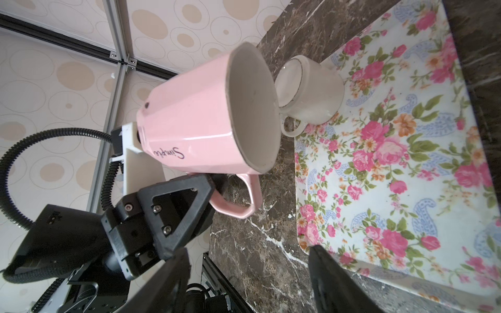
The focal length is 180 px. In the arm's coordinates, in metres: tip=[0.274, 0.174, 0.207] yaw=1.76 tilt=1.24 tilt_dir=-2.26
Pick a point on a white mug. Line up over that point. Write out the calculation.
White mug: at (312, 89)
Where the gripper would land: (412, 238)
Offset right in the image ~ -0.040 m
Offset up in the image ~ 0.178 m
Image right, in the arm's axes = (cos(yaw), sin(yaw)) = (cos(1.76), sin(1.76)) = (-0.188, 0.982)
Image up, in the arm's axes = (-sin(yaw), cos(yaw)) = (-0.982, -0.188)
Move = offset right * image right + offset up * image up = -0.040 * (-0.188, 0.982) + 0.178 * (-0.982, -0.188) = (-0.167, -0.073) m
Goal = tip + move = (0.274, 0.174) + (-0.167, -0.073) = (0.107, 0.101) m
Length of the move = sqrt((-0.167)**2 + (-0.073)**2) = 0.182 m
Lined up before moving (within 0.02 m)? 0.182 >= 0.02, so no
